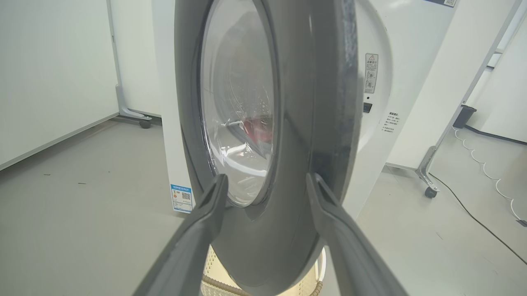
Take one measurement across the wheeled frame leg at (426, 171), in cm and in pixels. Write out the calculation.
Actual span ≈ 24.3 cm
Opposite edges: (425, 154), (428, 197)
Span in the image = √((428 - 425)² + (197 - 154)²) = 43 px
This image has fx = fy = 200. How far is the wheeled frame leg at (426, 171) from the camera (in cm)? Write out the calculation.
Distance = focal length × actual span / span in the image = 200 × 24.3 / 43 = 113.0 cm
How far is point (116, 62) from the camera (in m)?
1.052
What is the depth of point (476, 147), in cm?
198.2
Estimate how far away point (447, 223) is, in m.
0.888
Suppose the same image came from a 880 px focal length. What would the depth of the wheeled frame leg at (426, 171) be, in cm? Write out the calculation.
Distance = focal length × actual span / span in the image = 880 × 24.3 / 43 = 497.3 cm
